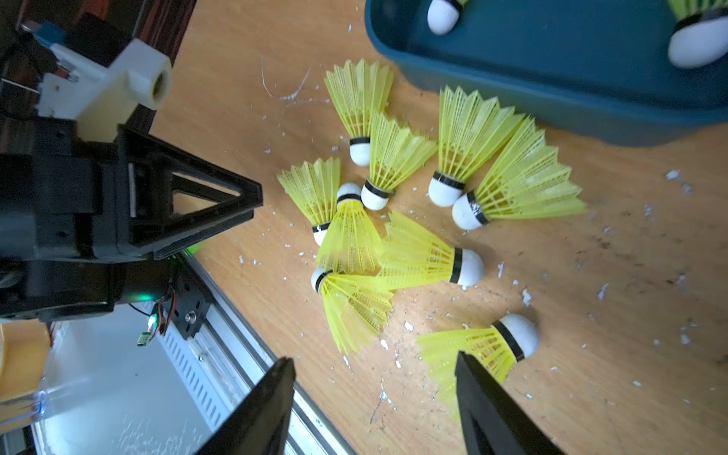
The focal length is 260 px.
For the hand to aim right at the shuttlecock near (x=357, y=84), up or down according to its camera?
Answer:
up
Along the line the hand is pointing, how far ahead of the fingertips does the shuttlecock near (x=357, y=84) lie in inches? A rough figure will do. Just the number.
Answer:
8
